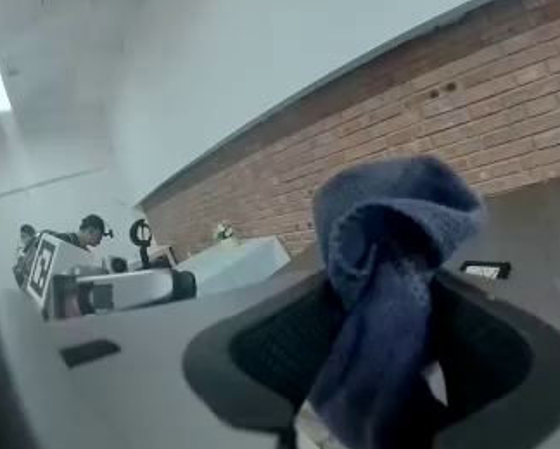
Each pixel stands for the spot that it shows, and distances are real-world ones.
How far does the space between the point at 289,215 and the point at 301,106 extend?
64.3cm

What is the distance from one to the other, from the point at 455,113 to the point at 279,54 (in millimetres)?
791

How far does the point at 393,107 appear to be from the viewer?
33.94 inches

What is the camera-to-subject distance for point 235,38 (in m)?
1.153

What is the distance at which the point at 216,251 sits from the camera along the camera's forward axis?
2007mm

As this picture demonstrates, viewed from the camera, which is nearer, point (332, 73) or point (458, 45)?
point (458, 45)

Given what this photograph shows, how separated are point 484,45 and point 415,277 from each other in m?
0.925

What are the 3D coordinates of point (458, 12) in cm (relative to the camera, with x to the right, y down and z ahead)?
(49.9, -63.0, 48.0)

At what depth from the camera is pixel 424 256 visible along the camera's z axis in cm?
8.8

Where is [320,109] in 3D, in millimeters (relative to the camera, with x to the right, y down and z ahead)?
(163, -520, 1121)

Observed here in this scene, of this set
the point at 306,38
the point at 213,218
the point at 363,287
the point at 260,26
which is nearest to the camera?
the point at 363,287

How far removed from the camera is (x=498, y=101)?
56.8 centimetres

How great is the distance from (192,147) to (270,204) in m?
0.706

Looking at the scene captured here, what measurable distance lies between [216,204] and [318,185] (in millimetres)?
1128

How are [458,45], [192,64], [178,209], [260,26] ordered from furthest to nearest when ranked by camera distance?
1. [178,209]
2. [192,64]
3. [260,26]
4. [458,45]

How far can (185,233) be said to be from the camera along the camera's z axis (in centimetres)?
303.9

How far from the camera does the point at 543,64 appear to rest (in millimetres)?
408

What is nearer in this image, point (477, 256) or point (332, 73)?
point (477, 256)

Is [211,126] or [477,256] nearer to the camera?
[477,256]

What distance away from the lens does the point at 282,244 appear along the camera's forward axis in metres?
1.756

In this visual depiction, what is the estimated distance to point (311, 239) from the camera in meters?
1.527

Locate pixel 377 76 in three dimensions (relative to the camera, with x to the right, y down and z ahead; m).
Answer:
(0.351, -0.568, 0.851)
